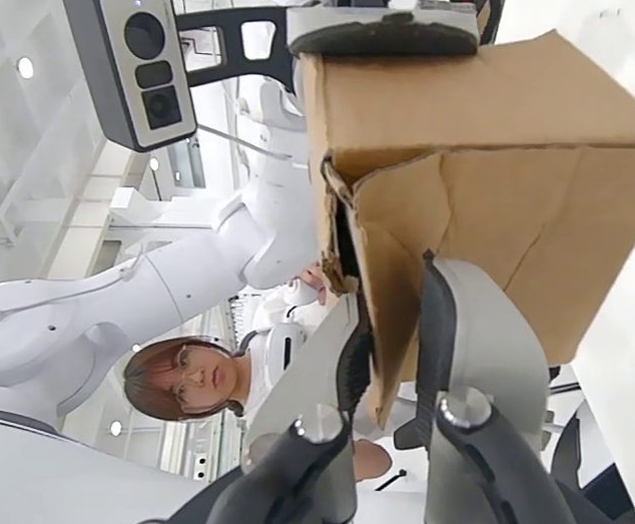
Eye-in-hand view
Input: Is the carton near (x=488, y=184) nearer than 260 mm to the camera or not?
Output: Yes
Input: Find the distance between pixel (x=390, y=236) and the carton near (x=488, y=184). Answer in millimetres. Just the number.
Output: 26
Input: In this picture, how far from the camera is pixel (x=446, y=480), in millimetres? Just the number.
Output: 77
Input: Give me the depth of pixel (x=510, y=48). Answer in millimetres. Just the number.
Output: 146
